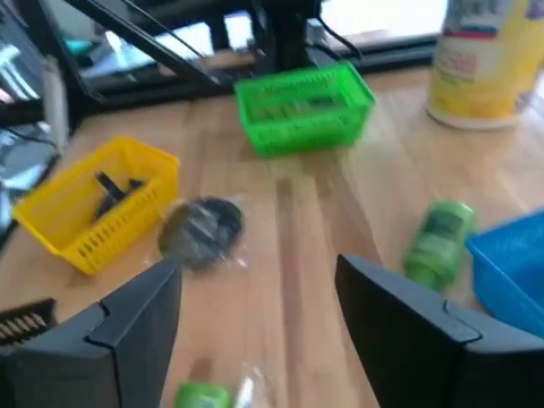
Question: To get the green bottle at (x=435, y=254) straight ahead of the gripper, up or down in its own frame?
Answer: down

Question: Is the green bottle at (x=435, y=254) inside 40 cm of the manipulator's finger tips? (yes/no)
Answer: yes

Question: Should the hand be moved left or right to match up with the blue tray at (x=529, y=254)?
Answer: right

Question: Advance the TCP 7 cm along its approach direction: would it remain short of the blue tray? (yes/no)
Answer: yes

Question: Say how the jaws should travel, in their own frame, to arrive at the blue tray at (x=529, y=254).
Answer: 21.6 cm right, 7.8 cm down, 15.0 cm forward

